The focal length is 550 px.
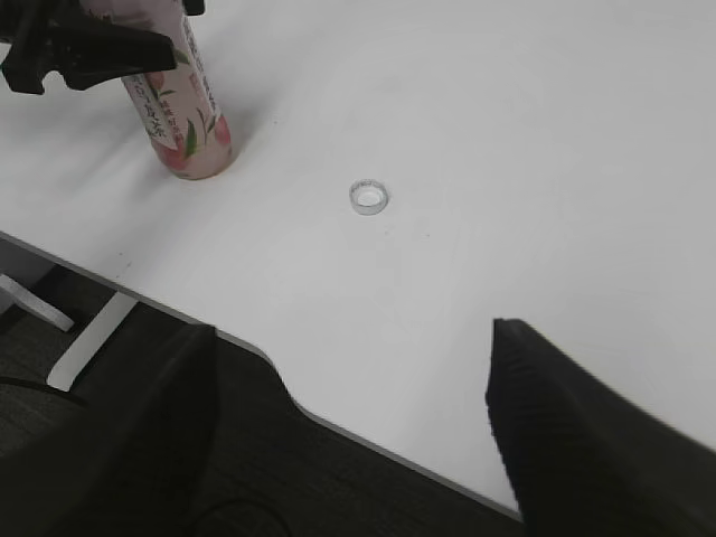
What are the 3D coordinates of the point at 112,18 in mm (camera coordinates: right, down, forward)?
(-151, -139, 336)

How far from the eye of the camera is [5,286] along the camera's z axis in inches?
43.18

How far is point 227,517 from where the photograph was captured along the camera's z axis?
3.235ft

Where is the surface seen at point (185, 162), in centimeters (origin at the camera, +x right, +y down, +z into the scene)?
(-14.2, -6.9, 44.6)

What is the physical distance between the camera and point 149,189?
46.6cm

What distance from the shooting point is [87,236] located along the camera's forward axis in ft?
1.449

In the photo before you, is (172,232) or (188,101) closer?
(188,101)

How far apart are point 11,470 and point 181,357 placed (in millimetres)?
34

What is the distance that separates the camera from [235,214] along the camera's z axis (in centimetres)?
44.4

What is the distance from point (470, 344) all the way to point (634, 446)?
0.297 metres

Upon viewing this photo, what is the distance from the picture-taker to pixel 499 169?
452mm

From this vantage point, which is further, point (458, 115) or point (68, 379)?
point (68, 379)

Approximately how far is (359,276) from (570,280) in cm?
14.9

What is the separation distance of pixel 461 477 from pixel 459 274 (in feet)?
0.452

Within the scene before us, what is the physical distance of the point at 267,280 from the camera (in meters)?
0.405

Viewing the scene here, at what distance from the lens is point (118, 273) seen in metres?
0.420

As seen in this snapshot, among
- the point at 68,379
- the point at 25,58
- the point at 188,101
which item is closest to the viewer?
the point at 25,58
